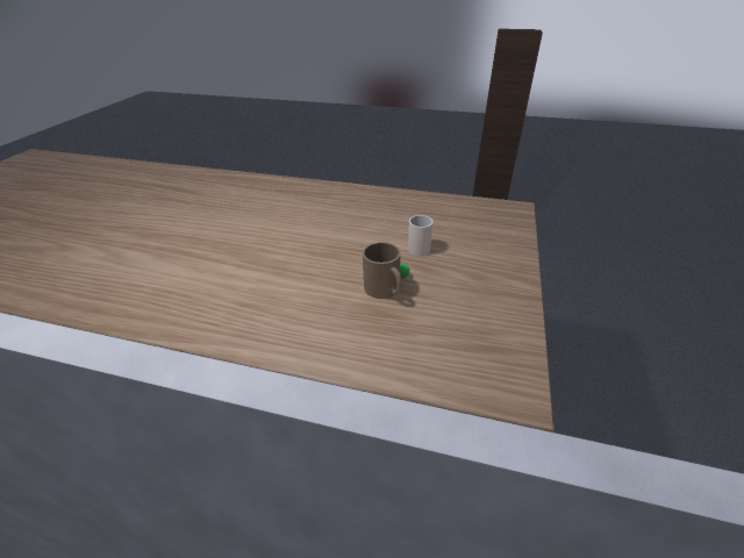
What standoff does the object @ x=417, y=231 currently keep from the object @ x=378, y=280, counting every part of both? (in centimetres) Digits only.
10

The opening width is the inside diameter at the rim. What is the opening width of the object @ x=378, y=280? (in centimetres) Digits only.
6

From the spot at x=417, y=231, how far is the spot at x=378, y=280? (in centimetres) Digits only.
17

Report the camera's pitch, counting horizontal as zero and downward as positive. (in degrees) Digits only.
38

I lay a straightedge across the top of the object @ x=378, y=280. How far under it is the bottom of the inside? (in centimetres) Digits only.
8

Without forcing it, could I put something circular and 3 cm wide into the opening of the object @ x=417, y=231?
yes

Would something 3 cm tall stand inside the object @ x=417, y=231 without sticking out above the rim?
yes

